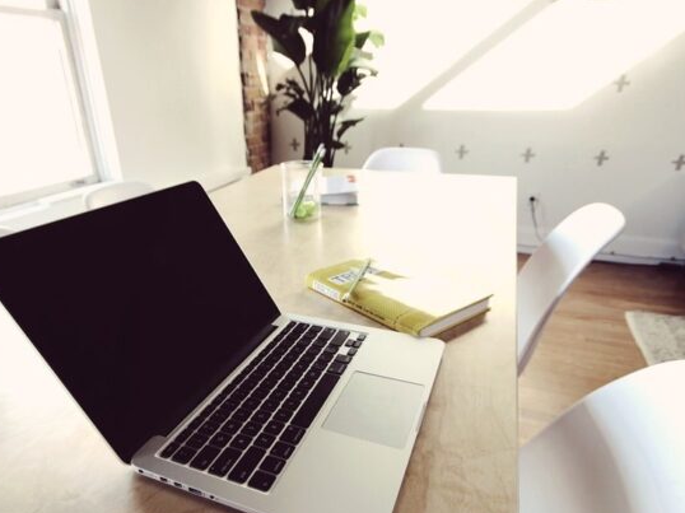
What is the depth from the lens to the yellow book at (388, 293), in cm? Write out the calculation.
Opposite edges: (308, 274), (473, 318)
Real size across the view: about 27.5 cm
Size in the image = sqrt((473 - 308)^2 + (318 - 274)^2) = 171 px
Focal length: about 460 px
Distance = focal length * real size / size in the image = 460 * 27.5 / 171 = 74.0 cm
